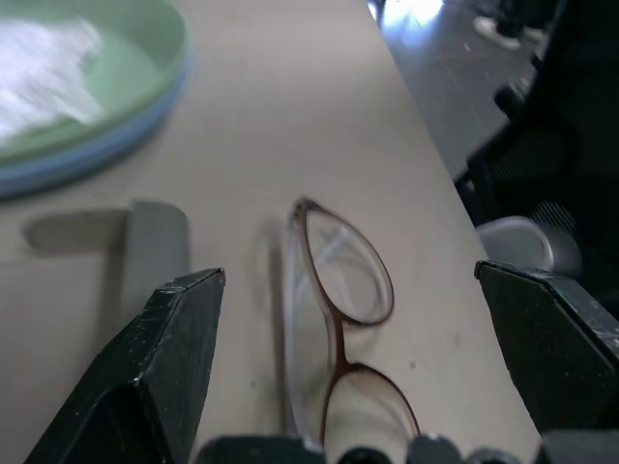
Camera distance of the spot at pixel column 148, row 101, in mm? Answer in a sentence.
From the viewpoint of this photo, the spot at pixel column 148, row 101 is 179 mm away.
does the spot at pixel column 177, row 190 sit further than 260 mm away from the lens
no
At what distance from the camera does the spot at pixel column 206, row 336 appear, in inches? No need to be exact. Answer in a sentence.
From the viewpoint of this photo, the spot at pixel column 206, row 336 is 3 in away.
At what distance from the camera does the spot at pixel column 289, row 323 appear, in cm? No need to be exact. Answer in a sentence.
The range from the camera to the spot at pixel column 289, row 323 is 15 cm.
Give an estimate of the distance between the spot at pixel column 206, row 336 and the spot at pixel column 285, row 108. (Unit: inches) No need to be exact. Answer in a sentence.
The spot at pixel column 206, row 336 and the spot at pixel column 285, row 108 sit about 7 in from each other.
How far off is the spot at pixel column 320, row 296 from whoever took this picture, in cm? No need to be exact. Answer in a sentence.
Measured from the camera, the spot at pixel column 320, row 296 is 16 cm away.
